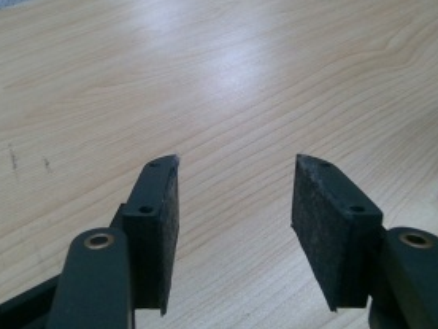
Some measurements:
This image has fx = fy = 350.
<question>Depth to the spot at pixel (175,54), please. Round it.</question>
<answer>32 centimeters</answer>
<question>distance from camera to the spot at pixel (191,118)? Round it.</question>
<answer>26 centimeters</answer>
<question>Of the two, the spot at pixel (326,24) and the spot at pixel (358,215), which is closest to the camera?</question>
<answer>the spot at pixel (358,215)</answer>
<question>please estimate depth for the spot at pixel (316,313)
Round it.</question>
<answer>16 centimeters</answer>
